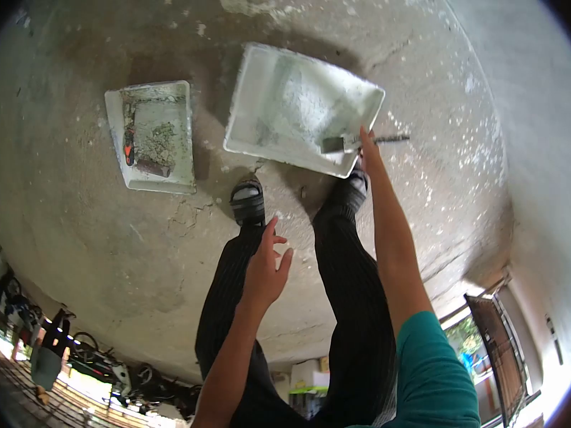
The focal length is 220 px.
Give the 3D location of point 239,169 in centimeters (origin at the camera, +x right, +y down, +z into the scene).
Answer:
(-14.0, -13.4, 64.9)

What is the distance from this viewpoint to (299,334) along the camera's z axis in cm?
138.3

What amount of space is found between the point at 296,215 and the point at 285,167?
0.609 ft

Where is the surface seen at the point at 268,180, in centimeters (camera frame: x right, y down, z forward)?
(-5.0, -10.1, 66.5)

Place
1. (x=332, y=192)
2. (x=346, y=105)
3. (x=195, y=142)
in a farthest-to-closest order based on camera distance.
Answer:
(x=332, y=192)
(x=195, y=142)
(x=346, y=105)

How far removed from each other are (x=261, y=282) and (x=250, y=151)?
0.33 m

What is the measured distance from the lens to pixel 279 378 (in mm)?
2107

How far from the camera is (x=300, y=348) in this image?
61.24 inches

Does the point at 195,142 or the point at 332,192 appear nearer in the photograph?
the point at 195,142

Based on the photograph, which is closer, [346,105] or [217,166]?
[346,105]

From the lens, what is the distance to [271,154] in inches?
21.76

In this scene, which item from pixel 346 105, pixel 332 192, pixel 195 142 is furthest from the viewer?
pixel 332 192

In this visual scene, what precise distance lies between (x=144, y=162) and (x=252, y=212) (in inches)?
14.95

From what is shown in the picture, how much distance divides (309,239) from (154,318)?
134.4 cm

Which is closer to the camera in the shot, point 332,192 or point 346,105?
point 346,105

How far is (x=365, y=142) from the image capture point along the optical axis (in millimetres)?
485

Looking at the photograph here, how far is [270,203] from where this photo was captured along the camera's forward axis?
0.71 m

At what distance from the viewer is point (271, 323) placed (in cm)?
127.3

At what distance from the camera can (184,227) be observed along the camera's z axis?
771 mm

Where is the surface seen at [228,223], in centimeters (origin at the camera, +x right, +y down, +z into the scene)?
(-20.1, 3.5, 75.4)

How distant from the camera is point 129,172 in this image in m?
0.60

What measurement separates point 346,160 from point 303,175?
13.8cm

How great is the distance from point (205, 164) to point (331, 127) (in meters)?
0.38
